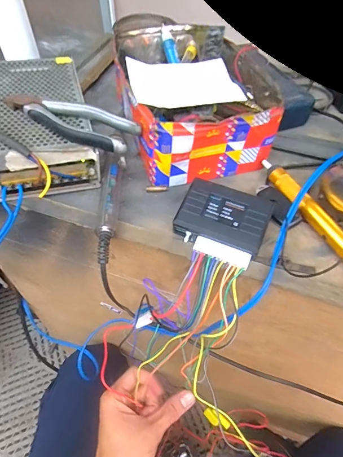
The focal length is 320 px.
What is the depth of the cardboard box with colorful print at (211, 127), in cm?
41.0
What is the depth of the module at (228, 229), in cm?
31.4
